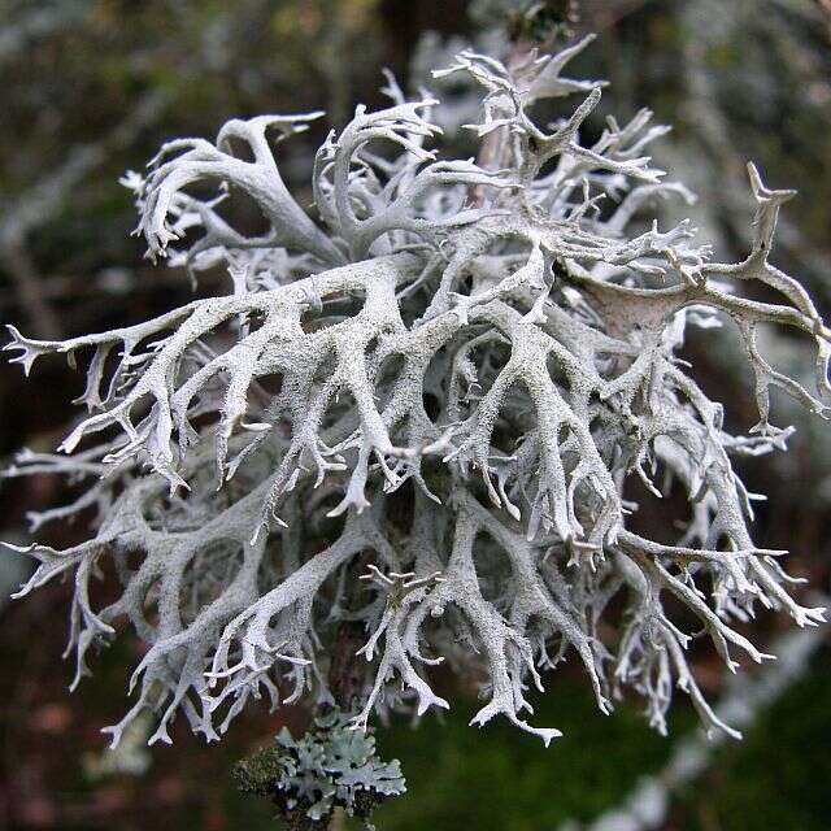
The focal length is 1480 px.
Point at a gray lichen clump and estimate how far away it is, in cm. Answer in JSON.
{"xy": [321, 773], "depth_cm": 16.7}
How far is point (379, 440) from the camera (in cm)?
15.6
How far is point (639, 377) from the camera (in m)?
0.169
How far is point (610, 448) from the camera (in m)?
0.171
